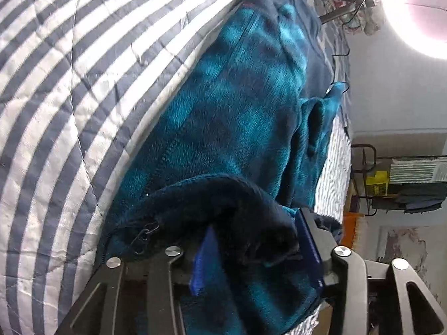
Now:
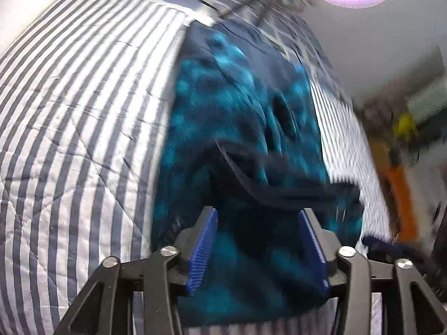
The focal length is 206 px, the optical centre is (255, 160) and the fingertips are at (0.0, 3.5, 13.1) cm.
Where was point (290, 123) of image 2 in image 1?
[316, 137]
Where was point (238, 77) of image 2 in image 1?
[297, 60]
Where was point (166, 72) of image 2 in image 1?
[218, 9]
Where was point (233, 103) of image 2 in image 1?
[282, 86]
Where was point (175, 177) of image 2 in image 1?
[177, 145]
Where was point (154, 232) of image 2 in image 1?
[116, 207]
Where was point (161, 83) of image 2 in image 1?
[207, 16]
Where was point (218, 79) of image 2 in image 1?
[276, 50]
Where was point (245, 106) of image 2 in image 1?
[293, 97]
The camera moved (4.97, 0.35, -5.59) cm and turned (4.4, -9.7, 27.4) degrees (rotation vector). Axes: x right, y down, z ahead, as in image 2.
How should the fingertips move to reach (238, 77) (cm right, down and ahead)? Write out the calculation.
Match in image 1: (297, 60)
Lens distortion: noticeable, but triangulation still works here
Without the rotation = (297, 60) rotated by (-4.4, 9.7, -27.4) degrees = (283, 60)
Parallax in x = 283 - 238 = 45 px
Pixels from centre = 283 - 255 = 28 px
Depth = (focal length * move right - pixels from centre * move ahead) / parallax = (206 * 4.97 - 28 * (-5.59)) / 45 = (1023.82 - (-156.52)) / 45 = 1180.34 / 45 = 26.2 cm
Right of the camera ≈ -2.3 cm
Down from the camera ≈ -11.4 cm
Offset = (right, down, depth) - fingertips = (-2.3, -11.4, 26.2) - (0.0, 3.5, 13.1) = (-2.3, -14.9, 13.1) cm
Would closing now pinch that exact spot? no
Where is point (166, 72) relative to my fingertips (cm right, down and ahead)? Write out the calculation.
Match in image 1: (218, 9)
Lens distortion: too large to triangulate
Depth by eye ≈ 26.0 cm
Right of the camera ≈ -13.1 cm
Down from the camera ≈ -12.9 cm
Offset = (right, down, depth) - fingertips = (-13.1, -12.9, 26.0) - (0.0, 3.5, 13.1) = (-13.1, -16.4, 12.9) cm
Would closing now pinch that exact spot? no
